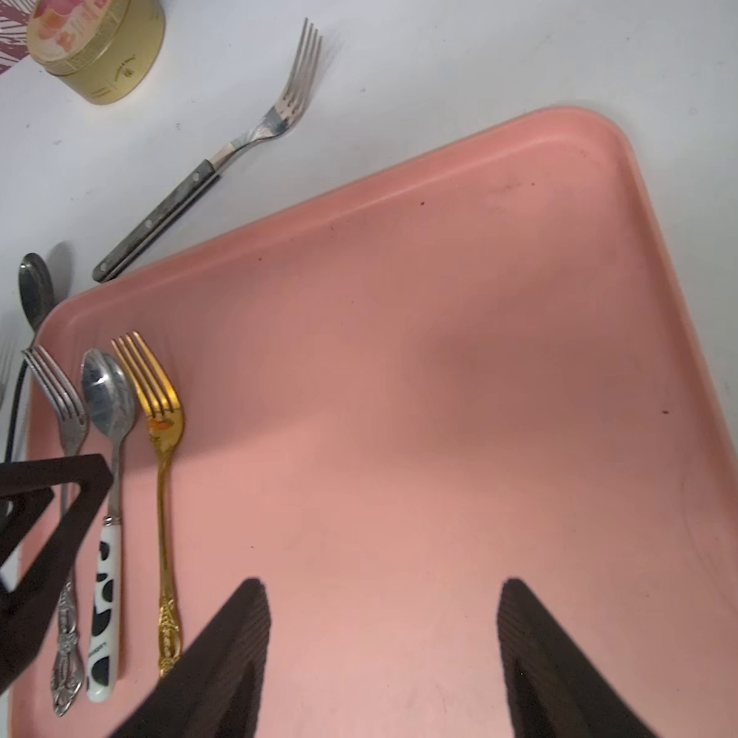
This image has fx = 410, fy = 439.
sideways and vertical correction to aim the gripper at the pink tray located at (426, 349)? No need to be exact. Right: 2 centimeters and up: 0 centimeters.
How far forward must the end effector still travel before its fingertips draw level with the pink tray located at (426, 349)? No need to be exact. About 13 centimeters.
